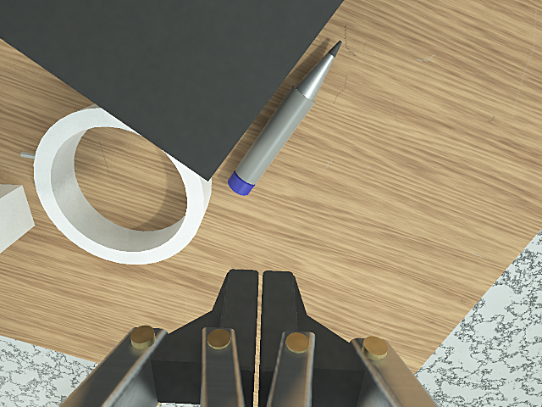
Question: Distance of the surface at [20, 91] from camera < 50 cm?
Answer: yes

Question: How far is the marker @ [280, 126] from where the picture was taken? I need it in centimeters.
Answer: 17.9 cm

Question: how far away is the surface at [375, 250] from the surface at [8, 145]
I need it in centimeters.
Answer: 23.7 cm

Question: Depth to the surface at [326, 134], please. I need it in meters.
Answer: 0.195 m

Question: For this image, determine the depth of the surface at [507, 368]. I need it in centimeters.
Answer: 136.6 cm

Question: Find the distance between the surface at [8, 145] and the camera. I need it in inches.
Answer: 7.9 in

